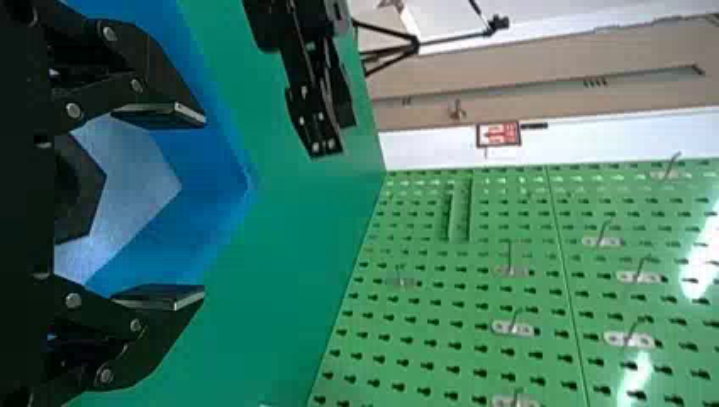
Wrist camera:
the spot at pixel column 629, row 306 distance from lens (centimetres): 72
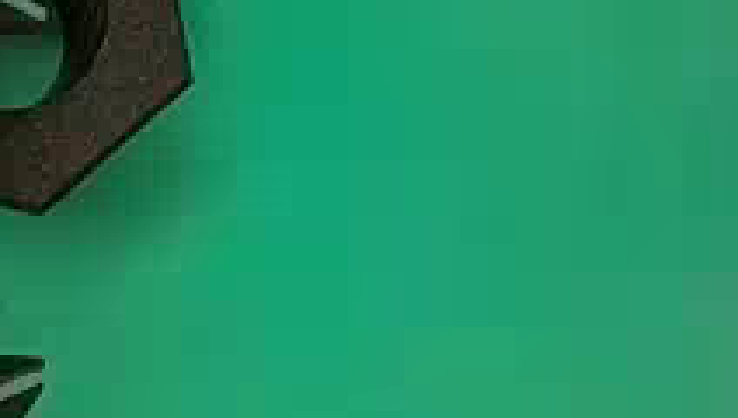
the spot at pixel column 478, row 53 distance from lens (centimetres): 33
